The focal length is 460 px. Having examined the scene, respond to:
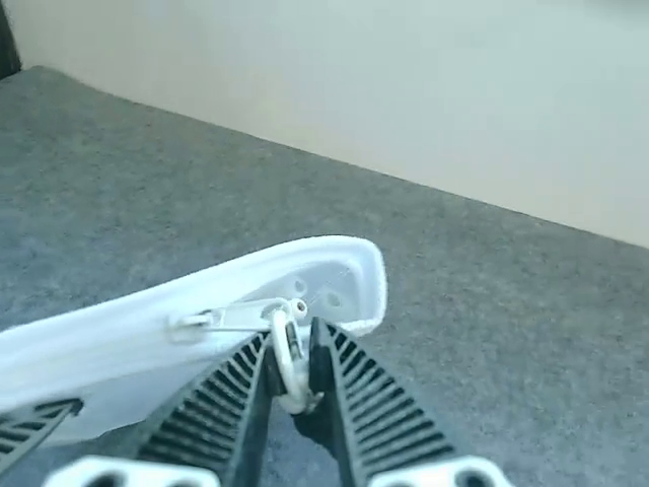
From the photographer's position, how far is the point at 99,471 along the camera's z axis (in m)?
0.070

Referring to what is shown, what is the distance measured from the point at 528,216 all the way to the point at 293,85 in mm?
297

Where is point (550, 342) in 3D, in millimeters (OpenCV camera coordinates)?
(167, 77, 359)

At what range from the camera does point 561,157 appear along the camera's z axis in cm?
46.4

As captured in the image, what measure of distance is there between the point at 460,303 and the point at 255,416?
1.015 ft

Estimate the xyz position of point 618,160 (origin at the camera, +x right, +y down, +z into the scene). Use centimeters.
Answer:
(27.4, -8.1, 44.7)

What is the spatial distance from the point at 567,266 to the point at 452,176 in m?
0.155

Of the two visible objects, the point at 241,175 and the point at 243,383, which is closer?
the point at 243,383

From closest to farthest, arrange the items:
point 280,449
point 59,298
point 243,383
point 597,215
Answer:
point 243,383 < point 280,449 < point 59,298 < point 597,215

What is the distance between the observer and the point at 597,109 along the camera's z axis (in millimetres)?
427

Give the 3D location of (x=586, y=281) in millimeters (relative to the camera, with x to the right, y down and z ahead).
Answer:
(227, 34, 418)

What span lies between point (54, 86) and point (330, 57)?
42.0 cm

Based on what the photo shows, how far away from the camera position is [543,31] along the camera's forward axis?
405 millimetres

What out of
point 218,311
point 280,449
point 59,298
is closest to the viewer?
point 218,311

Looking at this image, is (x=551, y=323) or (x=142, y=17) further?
(x=142, y=17)

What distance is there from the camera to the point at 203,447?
8.2 centimetres

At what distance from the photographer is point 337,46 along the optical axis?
0.475 m

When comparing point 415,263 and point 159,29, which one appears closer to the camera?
point 415,263

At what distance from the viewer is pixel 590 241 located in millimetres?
465

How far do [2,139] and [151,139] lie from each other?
0.543 feet

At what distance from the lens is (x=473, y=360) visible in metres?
0.339

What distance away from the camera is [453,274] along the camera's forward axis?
410 mm

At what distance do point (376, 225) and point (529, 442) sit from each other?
0.234 meters
